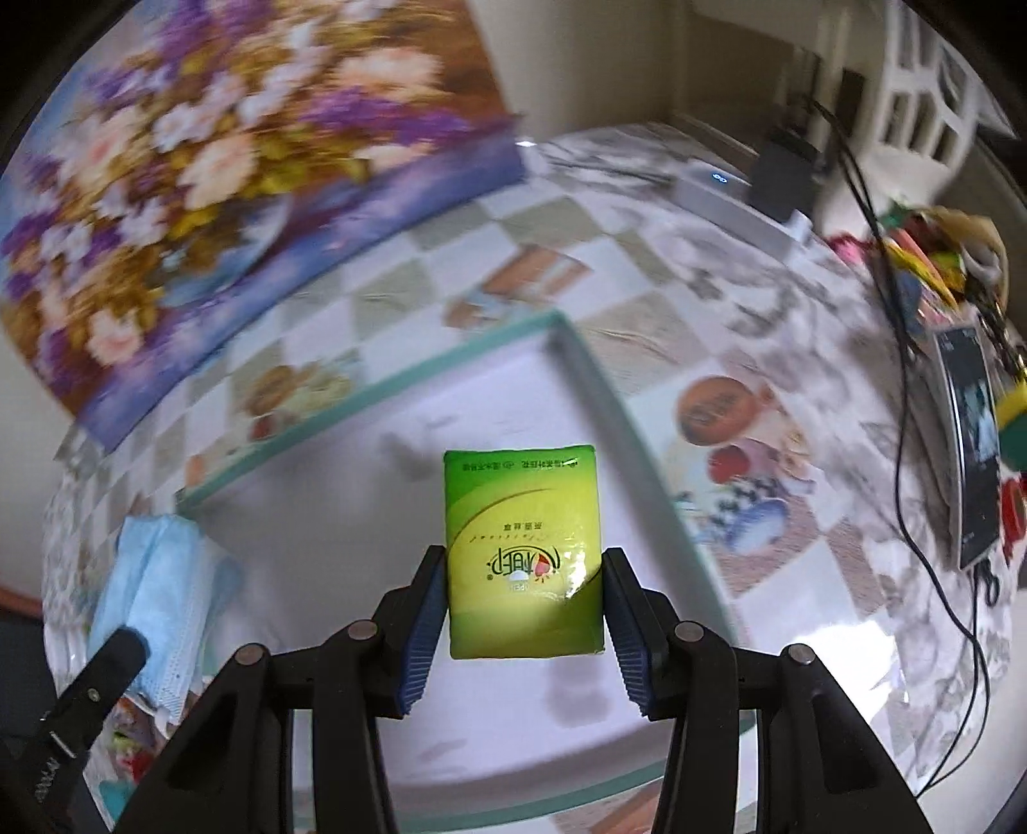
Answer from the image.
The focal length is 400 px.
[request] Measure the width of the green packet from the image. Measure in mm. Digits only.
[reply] 43
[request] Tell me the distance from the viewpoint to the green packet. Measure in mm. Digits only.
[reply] 109
